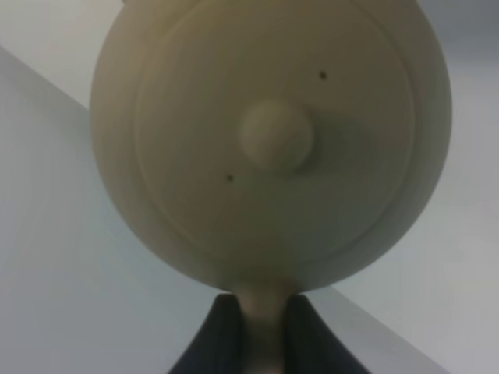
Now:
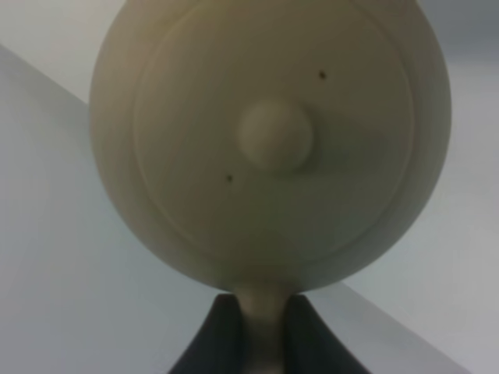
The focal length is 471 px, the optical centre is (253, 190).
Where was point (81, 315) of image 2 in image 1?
[54, 308]
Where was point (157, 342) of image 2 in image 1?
[132, 335]
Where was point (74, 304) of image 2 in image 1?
[47, 296]
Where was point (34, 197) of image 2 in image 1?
[7, 186]
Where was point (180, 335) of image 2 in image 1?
[155, 328]
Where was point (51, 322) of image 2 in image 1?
[23, 314]
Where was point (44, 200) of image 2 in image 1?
[17, 190]
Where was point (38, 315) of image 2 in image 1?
[10, 307]
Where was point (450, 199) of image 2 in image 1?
hidden
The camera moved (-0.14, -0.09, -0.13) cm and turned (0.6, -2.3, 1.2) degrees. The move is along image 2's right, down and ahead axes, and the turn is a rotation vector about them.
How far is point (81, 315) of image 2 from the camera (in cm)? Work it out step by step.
In image 1: (54, 308)
Lens distortion: small
With the camera's turn undone = (54, 308) rotated by (-0.6, 2.3, -1.2) degrees = (78, 315)
Disparity in x = 78 - 81 = -3 px, too small to triangulate
Estimated depth ≈ 36.2 cm
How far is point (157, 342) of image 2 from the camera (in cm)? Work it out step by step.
In image 1: (132, 335)
Lens distortion: small
With the camera's turn undone = (132, 335) rotated by (-0.6, 2.3, -1.2) degrees = (155, 341)
Disparity in x = 155 - 157 = -2 px, too small to triangulate
Estimated depth ≈ 37.2 cm
